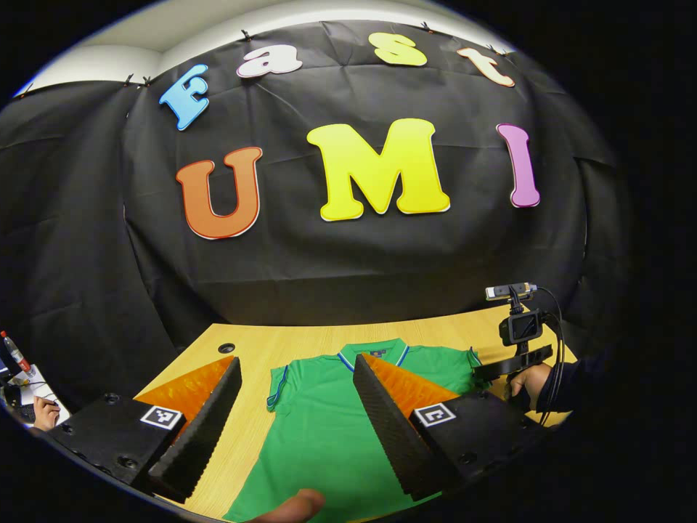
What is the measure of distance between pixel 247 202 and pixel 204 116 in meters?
0.37

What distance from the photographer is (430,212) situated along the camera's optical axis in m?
0.59

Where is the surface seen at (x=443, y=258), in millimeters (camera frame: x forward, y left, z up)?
(619, -272, 9)

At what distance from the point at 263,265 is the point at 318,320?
25.2 centimetres

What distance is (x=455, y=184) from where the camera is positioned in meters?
0.57

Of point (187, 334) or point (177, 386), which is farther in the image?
point (187, 334)

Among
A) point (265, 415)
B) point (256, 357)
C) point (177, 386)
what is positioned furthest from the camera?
point (256, 357)

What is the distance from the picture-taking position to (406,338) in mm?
581

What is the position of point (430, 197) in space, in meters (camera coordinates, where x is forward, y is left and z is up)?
(0.579, -0.228, 0.190)

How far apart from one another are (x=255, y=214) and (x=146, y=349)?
2.227 feet

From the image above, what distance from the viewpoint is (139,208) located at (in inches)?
19.28

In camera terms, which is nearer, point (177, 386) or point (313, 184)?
point (177, 386)

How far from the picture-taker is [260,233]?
0.59 meters

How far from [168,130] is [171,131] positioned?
0.052 ft

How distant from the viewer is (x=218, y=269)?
61.4cm

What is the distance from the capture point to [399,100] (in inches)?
19.98

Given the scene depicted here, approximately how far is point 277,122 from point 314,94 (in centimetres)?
14.3

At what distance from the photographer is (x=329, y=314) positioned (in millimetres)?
676

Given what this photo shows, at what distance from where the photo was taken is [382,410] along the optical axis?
9.2 centimetres

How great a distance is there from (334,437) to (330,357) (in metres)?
0.25

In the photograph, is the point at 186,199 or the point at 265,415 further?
the point at 186,199

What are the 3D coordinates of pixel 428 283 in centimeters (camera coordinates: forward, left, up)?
(64.3, -23.2, -7.0)

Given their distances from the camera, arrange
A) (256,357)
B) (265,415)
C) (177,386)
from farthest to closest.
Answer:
(256,357), (265,415), (177,386)
